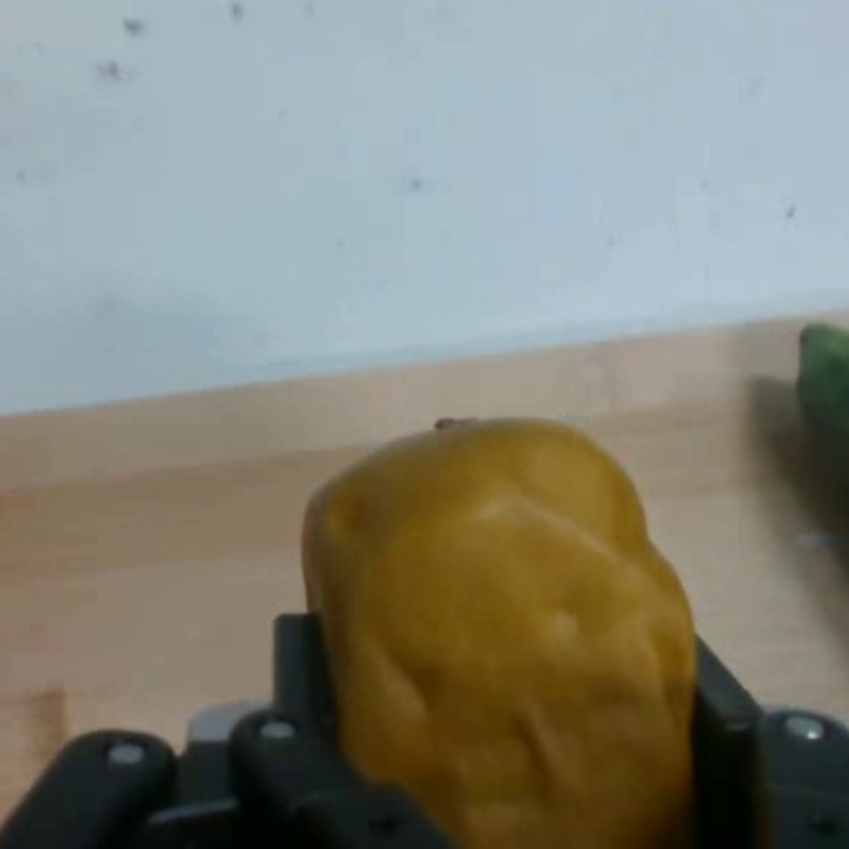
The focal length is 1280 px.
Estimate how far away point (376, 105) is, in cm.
36.0
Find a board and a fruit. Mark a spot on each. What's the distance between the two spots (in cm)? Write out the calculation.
Board: pixel (77, 557), depth ≈ 30.9 cm
Fruit: pixel (506, 631), depth ≈ 14.2 cm
Offset in the image plane ≈ 7.3 cm
Depth offset = 30.9 - 14.2 = 16.7 cm
Distance = sqrt(offset in the image plane^2 + depth offset^2) = sqrt(7.3^2 + 16.7^2) = 18.2 cm
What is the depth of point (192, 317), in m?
0.340
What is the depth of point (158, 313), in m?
0.340
